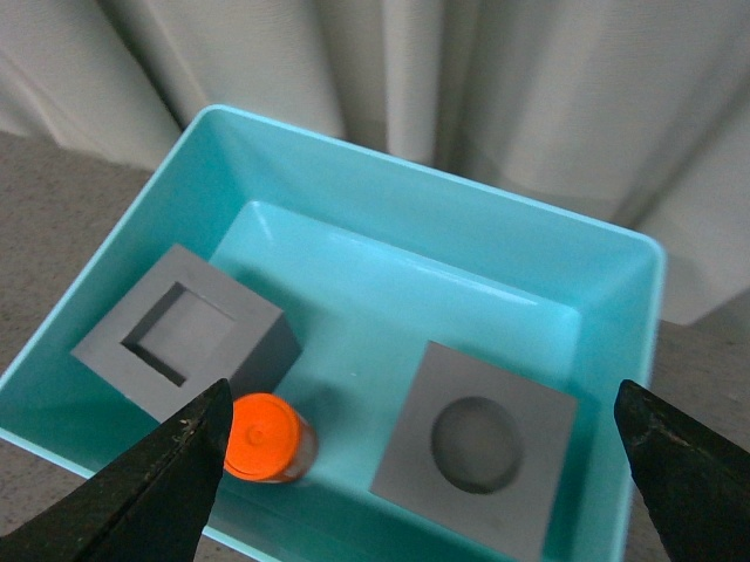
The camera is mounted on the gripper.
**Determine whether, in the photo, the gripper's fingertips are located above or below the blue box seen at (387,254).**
below

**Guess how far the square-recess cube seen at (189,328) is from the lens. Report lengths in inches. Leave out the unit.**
11.5

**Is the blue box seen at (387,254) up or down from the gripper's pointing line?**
down

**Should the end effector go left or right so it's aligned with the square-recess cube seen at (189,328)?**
left

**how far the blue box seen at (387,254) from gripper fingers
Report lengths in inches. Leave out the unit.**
11.5

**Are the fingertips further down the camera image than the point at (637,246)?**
yes

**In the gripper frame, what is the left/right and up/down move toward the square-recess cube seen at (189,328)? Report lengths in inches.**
5.0 to the left, 3.9 down

